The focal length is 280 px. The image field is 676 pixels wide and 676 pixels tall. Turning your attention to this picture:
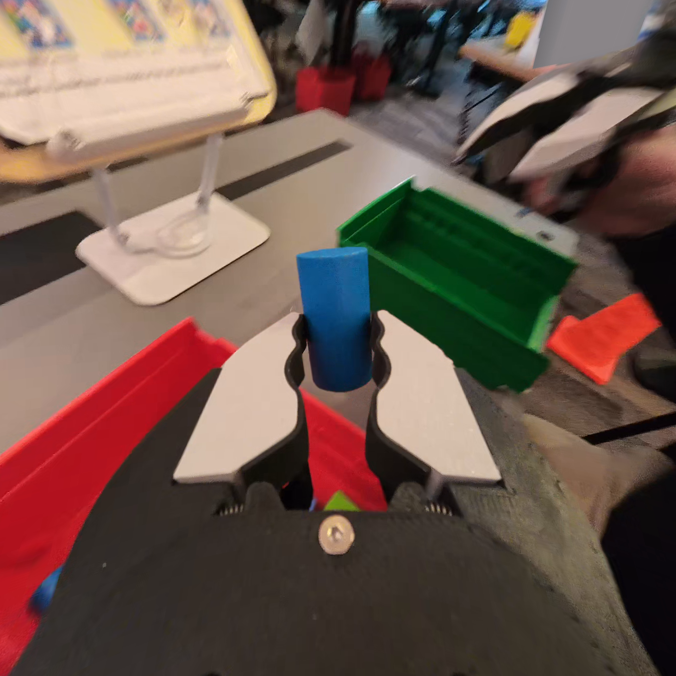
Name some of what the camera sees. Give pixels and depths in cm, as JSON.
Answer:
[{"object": "red bin", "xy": [110, 395], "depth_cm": 21.0}, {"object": "blue cylinder", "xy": [335, 314], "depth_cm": 11.8}, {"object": "green bin", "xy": [457, 278], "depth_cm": 49.5}]

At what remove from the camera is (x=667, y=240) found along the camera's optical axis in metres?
0.250

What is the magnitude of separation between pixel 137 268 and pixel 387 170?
575mm

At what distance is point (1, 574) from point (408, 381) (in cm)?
31.8

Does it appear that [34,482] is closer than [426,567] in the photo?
No

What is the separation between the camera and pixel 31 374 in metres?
0.294

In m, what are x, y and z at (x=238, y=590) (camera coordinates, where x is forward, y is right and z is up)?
(0.043, -0.015, -0.038)

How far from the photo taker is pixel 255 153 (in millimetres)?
615

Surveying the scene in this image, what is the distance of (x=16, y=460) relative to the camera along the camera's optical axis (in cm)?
17.4

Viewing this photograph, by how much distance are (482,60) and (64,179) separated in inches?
85.04

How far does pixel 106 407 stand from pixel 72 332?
0.604 feet

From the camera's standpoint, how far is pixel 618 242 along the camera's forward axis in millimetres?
277

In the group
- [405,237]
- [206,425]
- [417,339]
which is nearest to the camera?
[206,425]

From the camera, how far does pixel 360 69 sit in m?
2.741

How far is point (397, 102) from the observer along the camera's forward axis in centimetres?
304.5

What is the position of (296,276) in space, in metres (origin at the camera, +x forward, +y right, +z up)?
(0.435, -0.063, 0.094)

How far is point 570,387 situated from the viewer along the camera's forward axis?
1.306 metres

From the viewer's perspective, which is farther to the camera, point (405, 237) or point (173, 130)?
point (405, 237)
